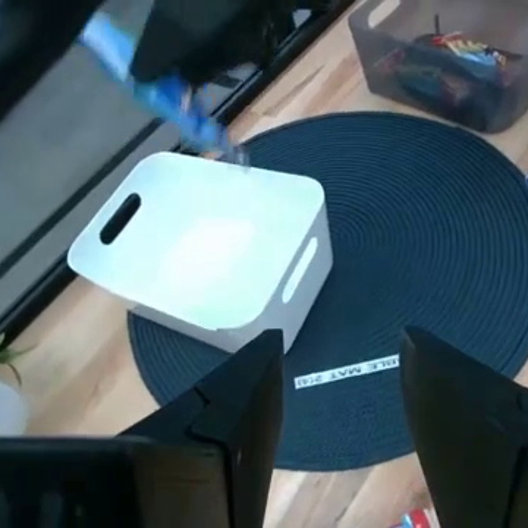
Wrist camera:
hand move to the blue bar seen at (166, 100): 76 mm left, 54 mm up, 147 mm forward
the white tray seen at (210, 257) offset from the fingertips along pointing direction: 331 mm
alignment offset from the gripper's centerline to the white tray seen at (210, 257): 97 mm left, 89 mm down
